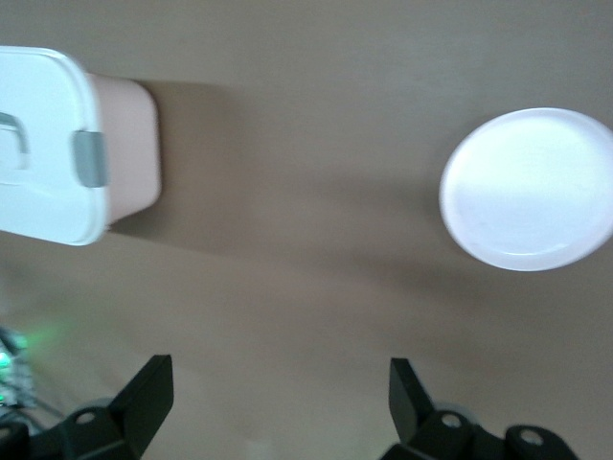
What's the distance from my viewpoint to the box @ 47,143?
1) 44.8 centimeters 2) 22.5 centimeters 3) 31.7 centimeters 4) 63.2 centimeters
1
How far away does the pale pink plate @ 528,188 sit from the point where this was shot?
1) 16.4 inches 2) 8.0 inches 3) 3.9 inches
1
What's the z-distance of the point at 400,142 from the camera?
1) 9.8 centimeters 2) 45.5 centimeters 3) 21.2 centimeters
2
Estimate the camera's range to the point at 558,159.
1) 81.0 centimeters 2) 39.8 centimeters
2
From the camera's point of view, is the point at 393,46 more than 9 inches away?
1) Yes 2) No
1
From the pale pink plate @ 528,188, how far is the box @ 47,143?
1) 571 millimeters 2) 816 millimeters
1
